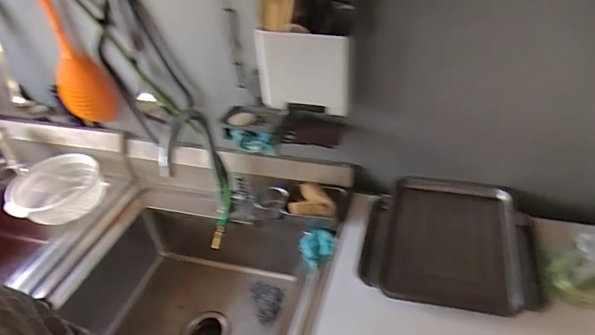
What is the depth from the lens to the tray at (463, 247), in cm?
83.5
